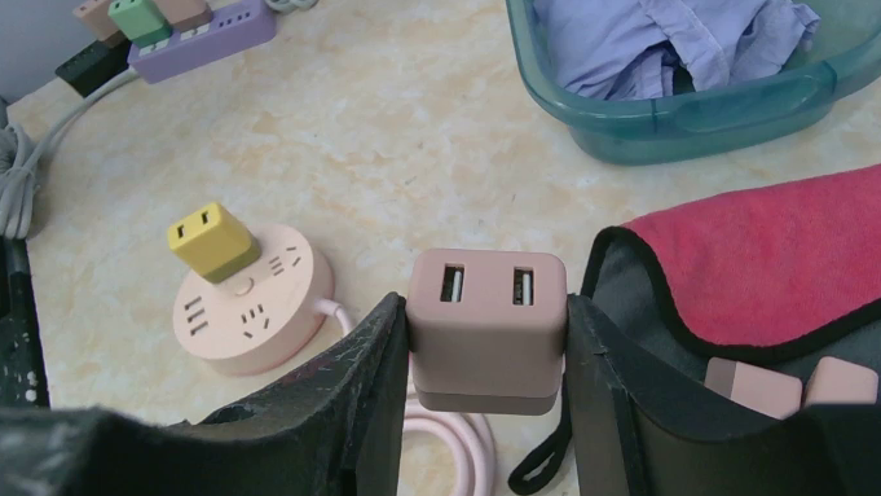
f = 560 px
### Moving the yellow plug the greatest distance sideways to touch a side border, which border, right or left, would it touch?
right

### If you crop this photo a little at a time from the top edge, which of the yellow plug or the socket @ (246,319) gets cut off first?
the yellow plug

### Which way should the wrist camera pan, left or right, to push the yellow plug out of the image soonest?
right

